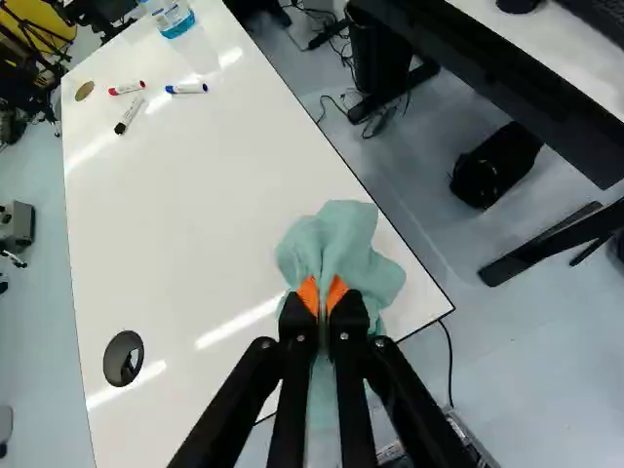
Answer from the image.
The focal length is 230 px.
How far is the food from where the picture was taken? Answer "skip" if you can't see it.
skip

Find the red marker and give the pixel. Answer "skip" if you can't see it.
(126, 88)

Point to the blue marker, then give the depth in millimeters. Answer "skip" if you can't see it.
(186, 88), 555 millimetres

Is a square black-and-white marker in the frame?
No

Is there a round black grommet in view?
Yes

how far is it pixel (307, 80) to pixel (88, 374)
1835 millimetres

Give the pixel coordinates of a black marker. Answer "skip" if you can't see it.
(128, 114)

